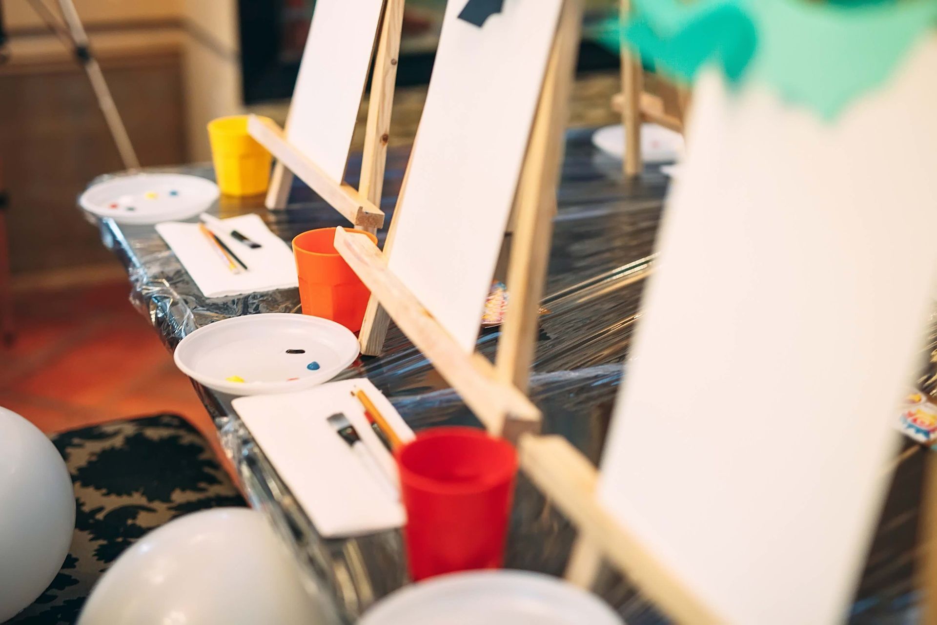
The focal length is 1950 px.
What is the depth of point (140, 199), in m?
3.06
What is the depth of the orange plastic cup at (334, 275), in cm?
261.9
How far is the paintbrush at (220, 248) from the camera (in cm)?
285.1
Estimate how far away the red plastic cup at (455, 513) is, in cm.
199.0
